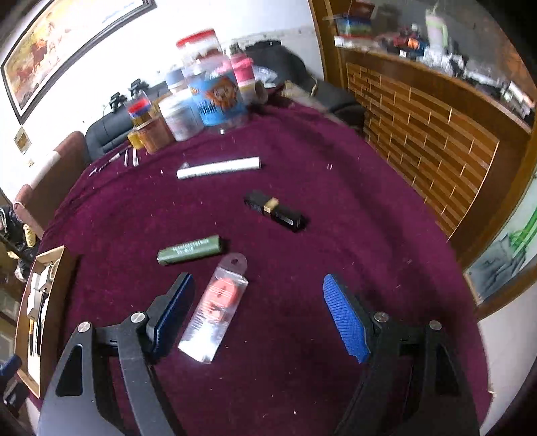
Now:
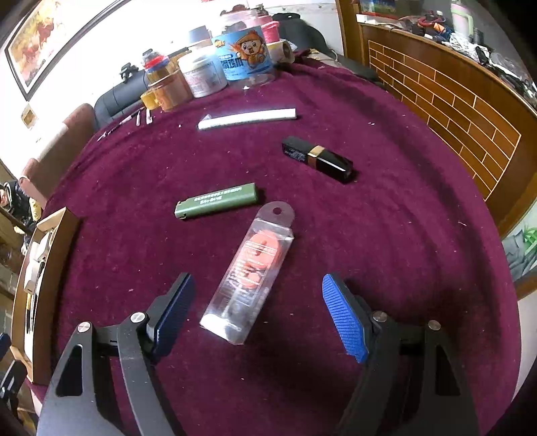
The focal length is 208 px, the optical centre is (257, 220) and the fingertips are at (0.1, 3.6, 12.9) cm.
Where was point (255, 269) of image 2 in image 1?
[217, 308]
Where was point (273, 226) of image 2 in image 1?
[230, 274]
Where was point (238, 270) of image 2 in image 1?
[204, 308]
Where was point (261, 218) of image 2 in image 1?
[222, 267]
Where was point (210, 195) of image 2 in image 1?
[184, 245]
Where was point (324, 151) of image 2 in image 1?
[278, 204]
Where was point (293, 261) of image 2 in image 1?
[248, 301]
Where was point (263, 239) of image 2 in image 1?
[223, 285]
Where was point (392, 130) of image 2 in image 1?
[347, 176]
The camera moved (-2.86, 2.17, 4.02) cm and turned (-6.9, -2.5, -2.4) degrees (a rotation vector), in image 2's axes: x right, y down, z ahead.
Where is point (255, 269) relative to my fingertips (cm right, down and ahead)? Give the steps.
In image 1: (217, 308)
Lens distortion: too large to triangulate
Depth by eye: about 13.5 cm
Right of the camera = (x - centre x) * depth / focal length = (255 - 257) * 13.5 / 208 = -0.1 cm
Down from the camera = (y - centre y) * depth / focal length = (269 - 220) * 13.5 / 208 = 3.2 cm
From the fingertips = (right, down, depth) - fingertips = (-0.1, 3.2, 13.5) - (0.1, 3.6, 12.9) = (-0.2, -0.4, 0.6) cm
Between the fingers? maybe
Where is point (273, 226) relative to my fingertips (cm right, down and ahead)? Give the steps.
In image 1: (230, 274)
Lens distortion: small
Corrected for the turn = (230, 274) rotated by (6.9, 2.5, 2.4) degrees = (238, 247)
Shift in x = 238 - 273 = -35 px
Pixels from centre = 238 - 257 = -19 px
Depth = (focal length * move right - pixels from centre * move ahead) / shift = (208 * (-2.86) - (-19) * 4.02) / (-35) = (-594.88 - (-76.38)) / (-35) = -518.5 / (-35) = 14.8 cm
Right of the camera = (x - centre x) * depth / focal length = (273 - 257) * 14.8 / 208 = 1.1 cm
Down from the camera = (y - centre y) * depth / focal length = (226 - 220) * 14.8 / 208 = 0.4 cm
From the fingertips = (right, down, depth) - fingertips = (1.1, 0.4, 14.8) - (0.1, 3.6, 12.9) = (1.0, -3.2, 1.9) cm
Between the fingers? no
